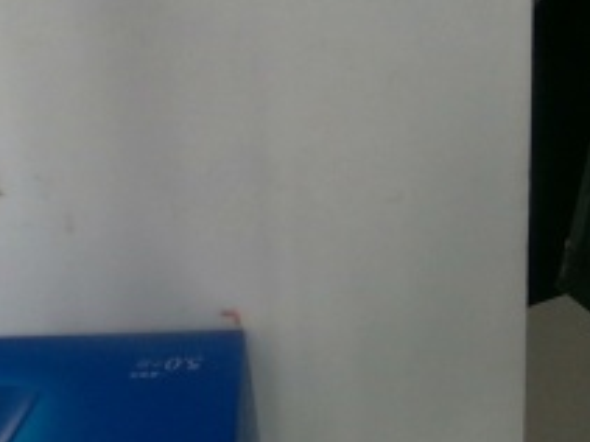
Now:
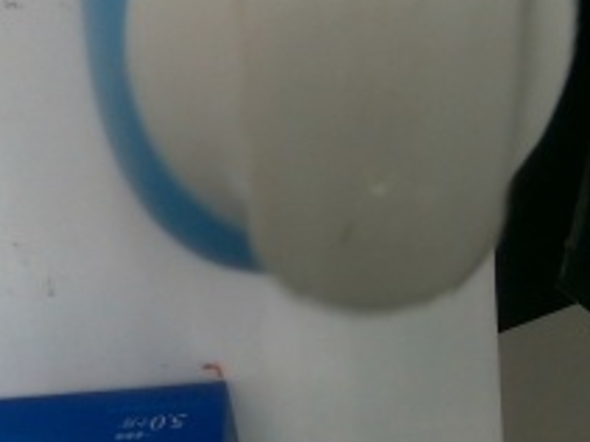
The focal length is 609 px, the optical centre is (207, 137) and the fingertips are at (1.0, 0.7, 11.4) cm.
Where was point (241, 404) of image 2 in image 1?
[257, 352]
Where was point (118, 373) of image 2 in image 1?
[134, 313]
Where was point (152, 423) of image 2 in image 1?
[167, 365]
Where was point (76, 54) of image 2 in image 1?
out of view
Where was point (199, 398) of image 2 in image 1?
[216, 345]
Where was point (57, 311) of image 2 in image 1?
[76, 247]
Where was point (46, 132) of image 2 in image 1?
[73, 61]
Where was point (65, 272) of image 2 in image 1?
[86, 209]
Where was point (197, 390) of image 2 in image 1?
[213, 337]
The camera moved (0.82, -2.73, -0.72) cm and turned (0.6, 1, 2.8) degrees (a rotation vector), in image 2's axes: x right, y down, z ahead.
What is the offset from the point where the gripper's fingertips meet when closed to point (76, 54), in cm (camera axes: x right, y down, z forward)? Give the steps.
Match in image 1: out of view, so can't triangulate
Depth by eye ≈ 27.8 cm
Right of the camera = (x − centre x) × depth ÷ focal length = (76 − 207) × 27.8 ÷ 609 = -6.0 cm
Down from the camera = (y − centre y) × depth ÷ focal length = (54 − 137) × 27.8 ÷ 609 = -3.8 cm
From the fingertips = (right, down, depth) − fingertips = (-6.0, -3.8, 27.8) − (1.0, 0.7, 11.4) = (-7.0, -4.5, 16.4) cm
Would closing now pinch that exact spot? no
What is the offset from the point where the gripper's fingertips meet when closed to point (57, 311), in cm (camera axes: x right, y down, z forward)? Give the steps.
Match in image 1: (76, 247)
Lens distortion: small
Corrected for the turn = (76, 247) rotated by (-0.6, -1, -2.8) degrees = (70, 261)
Disparity in y = 261 − 311 = -50 px
Pixels from centre = 261 − 137 = 124 px
Depth = (focal length × move down − pixels from centre × move ahead) ÷ disparity = (609 × (-2.73) − 124 × (-0.72)) ÷ (-50) = (-1662.57 − (-89.28)) ÷ (-50) = -1573.29 ÷ (-50) = 31.5 cm
Right of the camera = (x − centre x) × depth ÷ focal length = (57 − 207) × 31.5 ÷ 609 = -7.8 cm
Down from the camera = (y − centre y) × depth ÷ focal length = (311 − 137) × 31.5 ÷ 609 = 9.0 cm
From the fingertips = (right, down, depth) − fingertips = (-7.8, 9.0, 31.5) − (1.0, 0.7, 11.4) = (-8.8, 8.3, 20.1) cm
Would closing now pinch that exact spot? no
